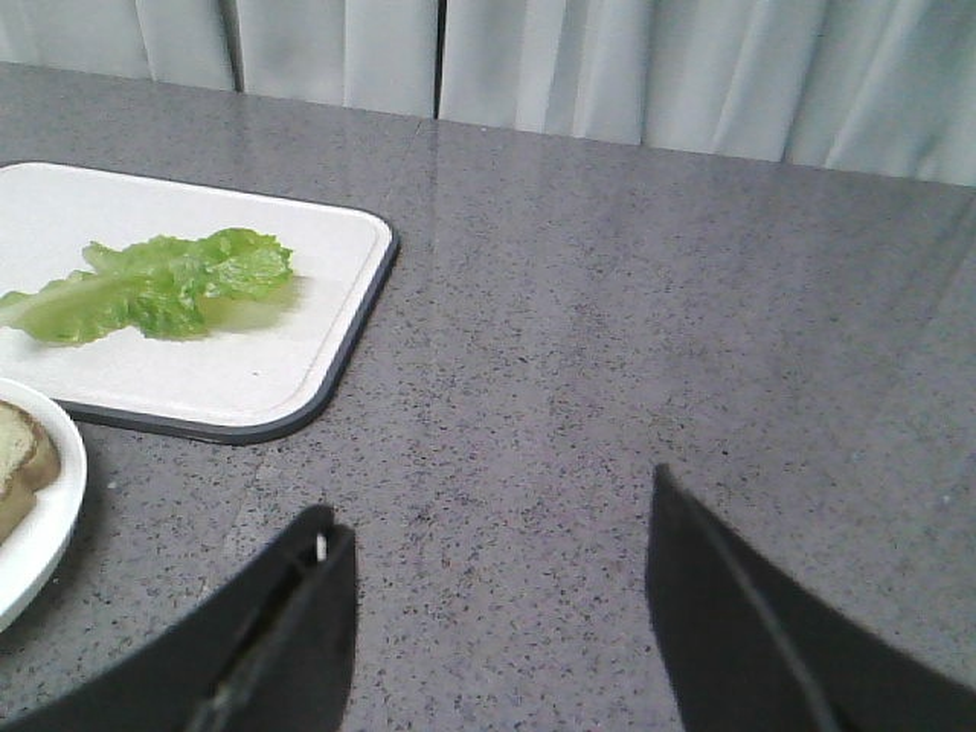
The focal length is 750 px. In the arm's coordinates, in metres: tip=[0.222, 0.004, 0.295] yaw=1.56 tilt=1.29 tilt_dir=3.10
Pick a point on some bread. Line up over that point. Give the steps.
Bread: pixel (28, 456)
Spot straight below the gripper: below the picture
Gap right in the picture ~ -0.196 m
Gap up in the picture ~ 0.167 m
Picture right, in the arm's axes = (cos(yaw), sin(yaw)) = (cos(1.56), sin(1.56)) = (0.011, 1.000)
Picture up, in the arm's axes = (-sin(yaw), cos(yaw)) = (-1.000, 0.011)
Move = gap right * picture right + gap up * picture up = -0.196 * (0.011, 1.000) + 0.167 * (-1.000, 0.011) = (-0.169, -0.194) m
New position = tip + move = (0.222, 0.004) + (-0.169, -0.194) = (0.053, -0.190) m
Length of the move = sqrt((-0.169)**2 + (-0.194)**2) = 0.257 m
Lined up before moving (within 0.02 m)? 0.257 >= 0.02, so no
